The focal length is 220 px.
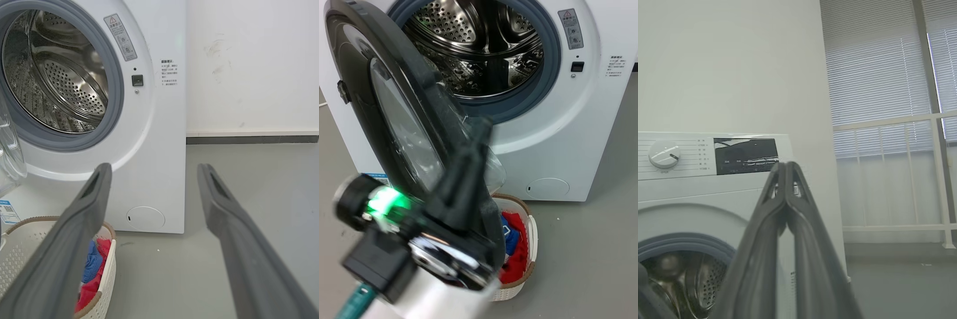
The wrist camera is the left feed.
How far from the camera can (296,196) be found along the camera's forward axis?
81.1cm

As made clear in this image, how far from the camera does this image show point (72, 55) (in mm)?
769

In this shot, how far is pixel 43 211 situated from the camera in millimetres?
657

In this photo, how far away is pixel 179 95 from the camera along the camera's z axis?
426 millimetres

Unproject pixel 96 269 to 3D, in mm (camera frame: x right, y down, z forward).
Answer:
(-143, 248, 488)

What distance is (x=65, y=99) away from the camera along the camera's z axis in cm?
86.0

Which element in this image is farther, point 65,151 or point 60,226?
point 65,151

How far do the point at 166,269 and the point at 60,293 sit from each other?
0.610 m

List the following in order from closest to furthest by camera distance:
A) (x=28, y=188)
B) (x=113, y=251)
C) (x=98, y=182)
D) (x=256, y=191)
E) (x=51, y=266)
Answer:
(x=51, y=266) → (x=98, y=182) → (x=113, y=251) → (x=28, y=188) → (x=256, y=191)

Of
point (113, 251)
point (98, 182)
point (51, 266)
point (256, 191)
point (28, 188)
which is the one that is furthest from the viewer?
point (256, 191)

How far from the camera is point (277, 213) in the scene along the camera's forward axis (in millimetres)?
752

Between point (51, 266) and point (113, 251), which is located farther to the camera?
point (113, 251)

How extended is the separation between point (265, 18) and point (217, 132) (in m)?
0.501

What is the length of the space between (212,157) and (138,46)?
73.2 cm

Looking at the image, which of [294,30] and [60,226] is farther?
[294,30]

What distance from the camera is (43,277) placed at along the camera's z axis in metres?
0.059

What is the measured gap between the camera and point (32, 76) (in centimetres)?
78.6

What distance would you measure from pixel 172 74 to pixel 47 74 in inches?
24.76

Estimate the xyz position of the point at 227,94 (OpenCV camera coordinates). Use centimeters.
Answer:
(30.8, -29.5, 100.7)

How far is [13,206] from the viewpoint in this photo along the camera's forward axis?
0.661m

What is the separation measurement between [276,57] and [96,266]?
1.003m

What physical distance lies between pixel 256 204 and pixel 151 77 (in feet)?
1.979

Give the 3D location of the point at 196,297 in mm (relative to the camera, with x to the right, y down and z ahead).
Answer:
(91, 341, 541)
